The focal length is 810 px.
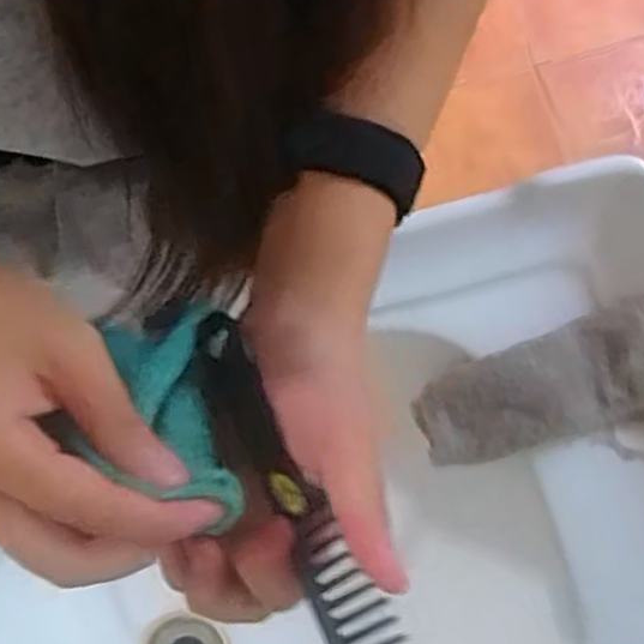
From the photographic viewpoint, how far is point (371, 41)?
0.270 m

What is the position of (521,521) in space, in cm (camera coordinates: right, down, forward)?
(13.0, 13.4, 55.6)

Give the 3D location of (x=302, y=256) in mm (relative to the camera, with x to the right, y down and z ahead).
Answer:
(-9, -25, 307)

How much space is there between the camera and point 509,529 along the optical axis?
55.5 cm

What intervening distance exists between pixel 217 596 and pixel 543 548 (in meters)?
0.322

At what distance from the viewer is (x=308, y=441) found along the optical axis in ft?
0.911

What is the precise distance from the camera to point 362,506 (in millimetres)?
265

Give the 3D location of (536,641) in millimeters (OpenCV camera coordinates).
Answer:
(134, 206, 532)

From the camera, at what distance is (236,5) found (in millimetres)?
249

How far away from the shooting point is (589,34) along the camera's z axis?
4.785 feet

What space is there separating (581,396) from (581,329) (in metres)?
0.044

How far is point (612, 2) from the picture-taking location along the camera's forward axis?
146.2 cm

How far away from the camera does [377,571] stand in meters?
0.260

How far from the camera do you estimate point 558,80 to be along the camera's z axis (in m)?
1.455

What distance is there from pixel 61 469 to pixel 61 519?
1.6 cm
